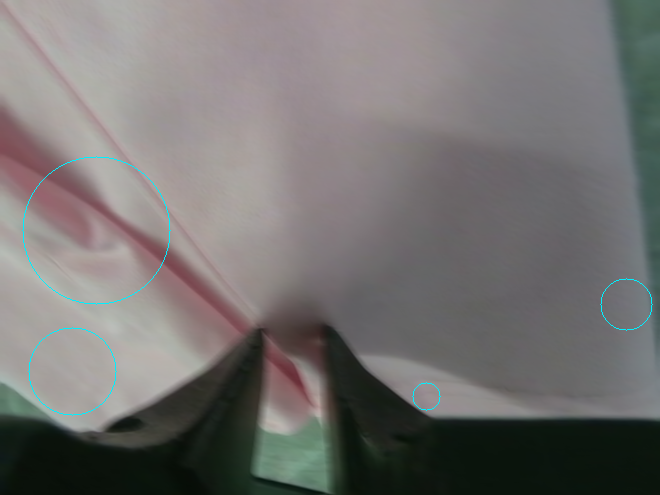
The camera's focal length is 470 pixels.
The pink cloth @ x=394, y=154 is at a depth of 104 mm.
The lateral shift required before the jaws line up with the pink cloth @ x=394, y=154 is 24 mm to the right.
